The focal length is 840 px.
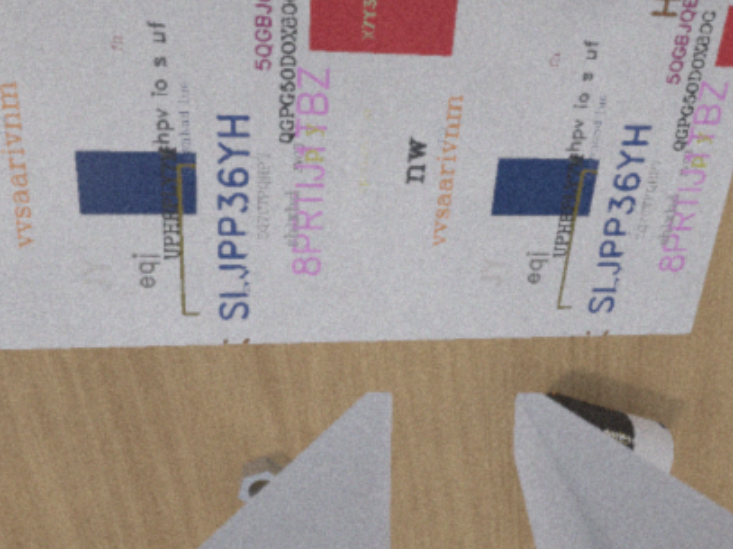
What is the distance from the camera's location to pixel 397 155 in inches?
10.75

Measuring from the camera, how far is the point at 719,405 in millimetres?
344

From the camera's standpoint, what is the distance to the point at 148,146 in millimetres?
261

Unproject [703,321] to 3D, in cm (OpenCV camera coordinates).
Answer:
(13.1, 1.8, 32.3)

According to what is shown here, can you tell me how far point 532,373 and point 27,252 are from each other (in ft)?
0.608

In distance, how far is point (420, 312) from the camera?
0.303m

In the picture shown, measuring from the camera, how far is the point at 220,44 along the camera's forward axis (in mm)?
249

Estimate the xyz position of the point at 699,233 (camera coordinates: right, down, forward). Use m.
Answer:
(0.122, -0.015, 0.303)

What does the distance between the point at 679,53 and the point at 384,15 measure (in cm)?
10.0

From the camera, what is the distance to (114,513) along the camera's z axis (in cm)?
32.7

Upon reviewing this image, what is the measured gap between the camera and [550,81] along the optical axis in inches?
10.55

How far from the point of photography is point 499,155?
10.94 inches

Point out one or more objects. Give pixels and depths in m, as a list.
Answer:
- nut [256,474]: 0.317 m
